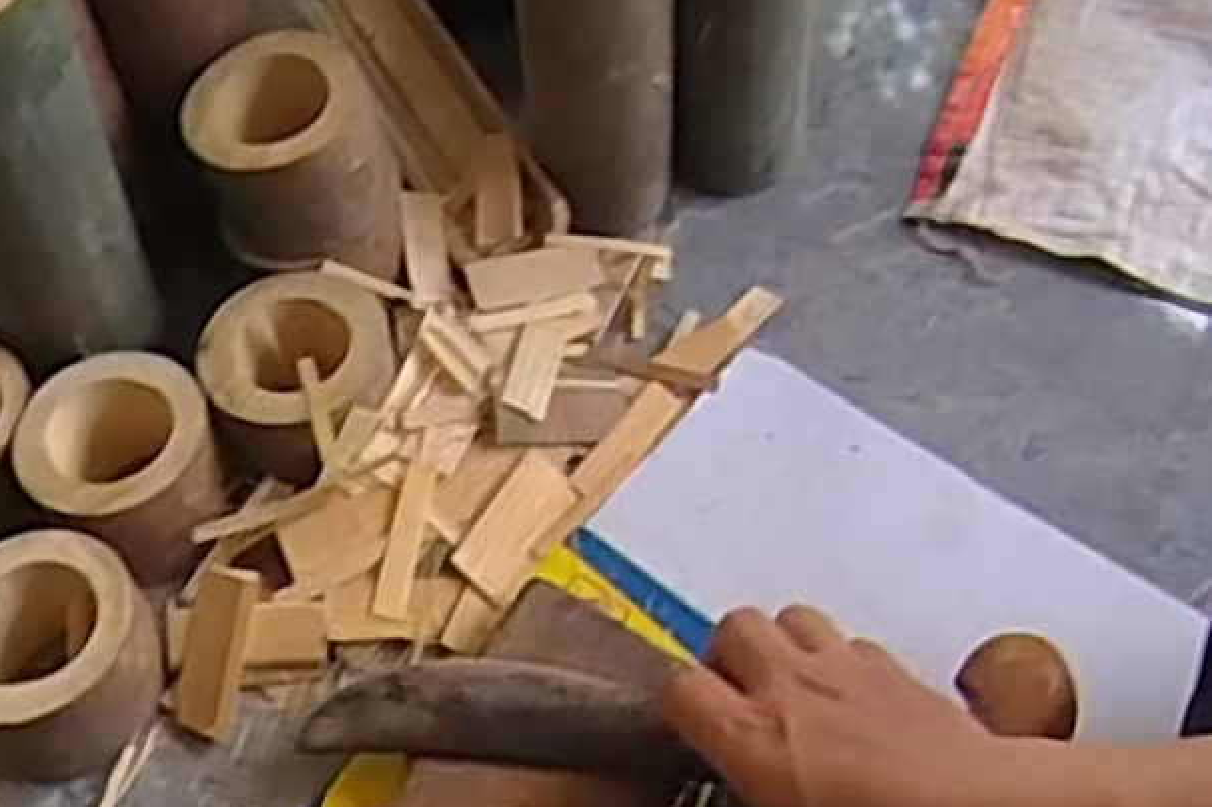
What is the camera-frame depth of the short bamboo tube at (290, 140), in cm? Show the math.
Edge pixels: (290, 30), (290, 272)
Actual span across the line of sight ≈ 12.7 cm
Apparent span = 272 − 30 = 242 px
Focal length ≈ 1400 px
Depth = focal length × actual span ÷ apparent span = 1400 × 12.7 ÷ 242 = 73.5 cm
